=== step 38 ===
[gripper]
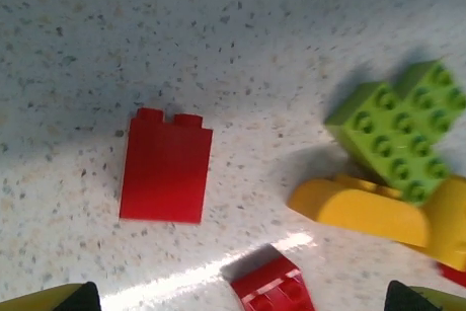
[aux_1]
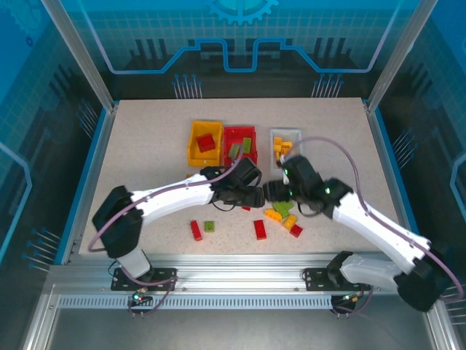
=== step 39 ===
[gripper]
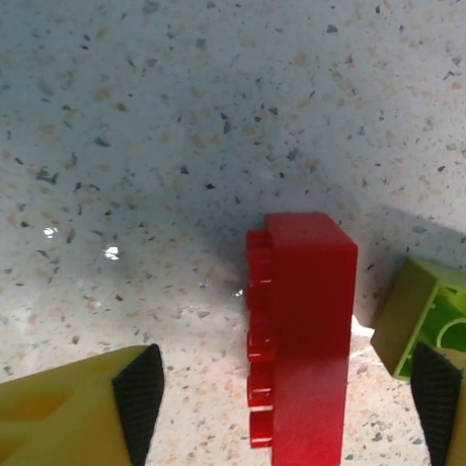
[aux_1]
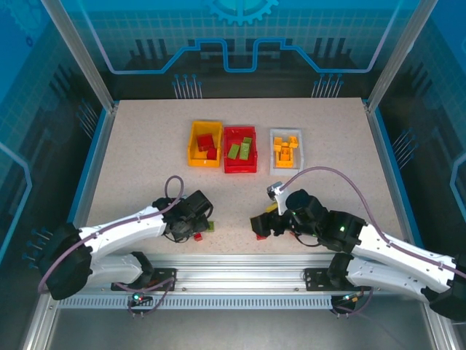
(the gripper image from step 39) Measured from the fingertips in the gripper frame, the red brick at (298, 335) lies 0.2 cm to the right, 0.7 cm up and 0.4 cm forward.
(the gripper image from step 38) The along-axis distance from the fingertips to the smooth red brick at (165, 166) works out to 6.5 cm.
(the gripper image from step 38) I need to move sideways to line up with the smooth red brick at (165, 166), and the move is 3.0 cm to the left.
